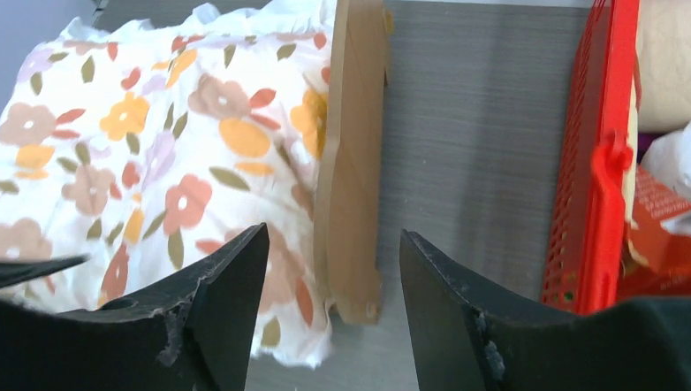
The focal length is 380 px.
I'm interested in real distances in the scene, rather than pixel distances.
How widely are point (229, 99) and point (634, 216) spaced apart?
14.21 inches

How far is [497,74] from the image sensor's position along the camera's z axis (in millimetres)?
520

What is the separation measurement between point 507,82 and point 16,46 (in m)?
0.827

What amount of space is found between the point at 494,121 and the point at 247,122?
0.316 metres

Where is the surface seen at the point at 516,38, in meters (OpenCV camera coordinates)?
(0.239, -0.219, 0.532)

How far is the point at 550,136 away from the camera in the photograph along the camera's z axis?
47.7cm

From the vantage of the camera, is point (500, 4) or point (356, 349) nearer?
point (356, 349)

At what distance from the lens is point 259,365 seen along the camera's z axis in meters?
0.460

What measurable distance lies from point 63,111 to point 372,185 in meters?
0.413

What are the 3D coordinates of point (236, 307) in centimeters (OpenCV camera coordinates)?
(-2.9, 3.0, 10.2)

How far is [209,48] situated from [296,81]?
0.111 meters

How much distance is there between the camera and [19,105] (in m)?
0.475

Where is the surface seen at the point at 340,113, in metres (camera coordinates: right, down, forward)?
(-0.003, -0.054, 0.253)

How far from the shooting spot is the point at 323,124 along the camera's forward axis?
0.397 m

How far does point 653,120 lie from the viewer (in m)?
0.313

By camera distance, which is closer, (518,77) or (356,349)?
(356,349)

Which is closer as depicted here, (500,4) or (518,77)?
(518,77)

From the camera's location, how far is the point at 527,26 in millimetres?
534

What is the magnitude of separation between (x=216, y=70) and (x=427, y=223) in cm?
30.0

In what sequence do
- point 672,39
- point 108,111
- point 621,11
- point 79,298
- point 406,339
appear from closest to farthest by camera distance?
point 621,11, point 672,39, point 79,298, point 406,339, point 108,111

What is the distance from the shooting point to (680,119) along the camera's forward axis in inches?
11.94

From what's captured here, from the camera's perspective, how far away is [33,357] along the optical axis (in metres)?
0.039

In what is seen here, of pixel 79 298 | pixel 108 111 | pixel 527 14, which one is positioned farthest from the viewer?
pixel 527 14
